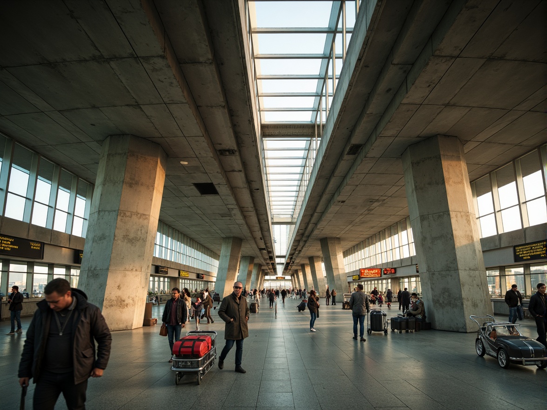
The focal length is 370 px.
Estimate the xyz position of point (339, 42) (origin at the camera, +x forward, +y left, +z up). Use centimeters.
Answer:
(1483, -263, 649)

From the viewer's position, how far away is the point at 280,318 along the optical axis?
70.8 feet

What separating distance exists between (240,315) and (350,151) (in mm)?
11840

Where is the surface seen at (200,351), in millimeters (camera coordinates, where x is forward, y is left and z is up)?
(6638, 1300, -2621)

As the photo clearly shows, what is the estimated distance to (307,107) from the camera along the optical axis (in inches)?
841

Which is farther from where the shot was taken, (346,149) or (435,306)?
(346,149)

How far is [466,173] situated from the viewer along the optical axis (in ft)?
49.2

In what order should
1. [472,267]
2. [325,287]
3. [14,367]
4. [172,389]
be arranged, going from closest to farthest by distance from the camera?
[172,389]
[14,367]
[472,267]
[325,287]

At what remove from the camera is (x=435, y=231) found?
574 inches

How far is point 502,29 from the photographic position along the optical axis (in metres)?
8.67

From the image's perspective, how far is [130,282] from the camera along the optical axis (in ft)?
46.7

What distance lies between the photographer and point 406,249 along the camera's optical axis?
36.1m

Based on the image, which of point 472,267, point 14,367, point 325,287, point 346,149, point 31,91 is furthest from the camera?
point 325,287

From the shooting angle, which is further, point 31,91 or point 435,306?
point 435,306

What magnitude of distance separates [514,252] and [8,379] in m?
22.0

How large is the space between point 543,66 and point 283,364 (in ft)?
34.9

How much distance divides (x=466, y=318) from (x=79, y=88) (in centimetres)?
1512

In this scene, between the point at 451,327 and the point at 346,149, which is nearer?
the point at 451,327

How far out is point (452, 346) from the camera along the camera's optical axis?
10356mm

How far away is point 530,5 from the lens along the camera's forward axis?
26.2ft

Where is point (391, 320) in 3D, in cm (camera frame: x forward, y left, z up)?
(1479, -468, -460)

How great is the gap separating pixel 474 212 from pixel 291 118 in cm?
1165

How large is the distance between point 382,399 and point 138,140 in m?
13.2
